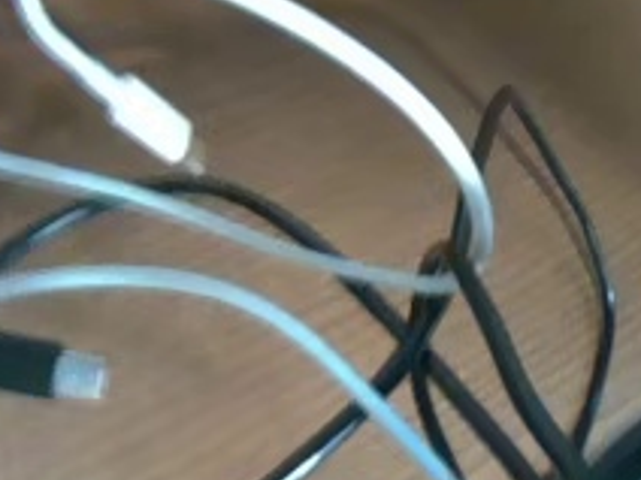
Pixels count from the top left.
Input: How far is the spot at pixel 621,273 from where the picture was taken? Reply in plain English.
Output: About 36.4 centimeters from the camera.
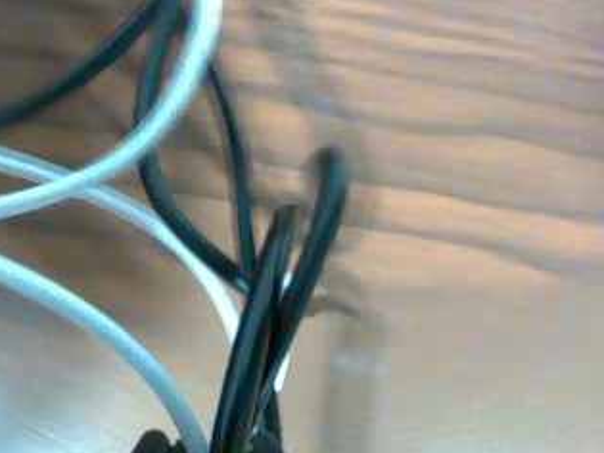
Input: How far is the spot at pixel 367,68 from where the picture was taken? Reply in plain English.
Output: About 19.5 centimeters from the camera.
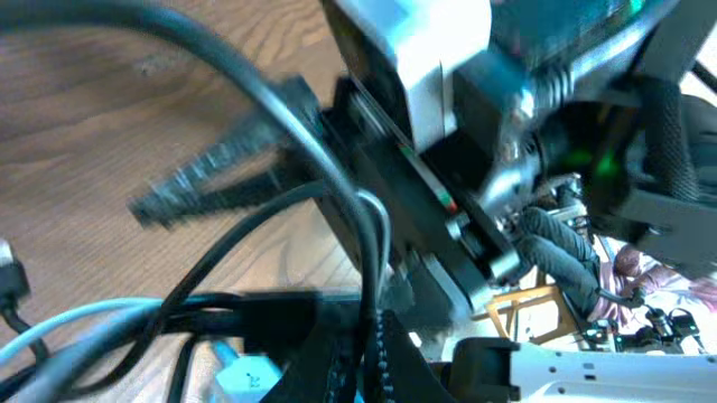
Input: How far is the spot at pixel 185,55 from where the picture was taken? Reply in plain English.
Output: About 38.3 centimeters from the camera.
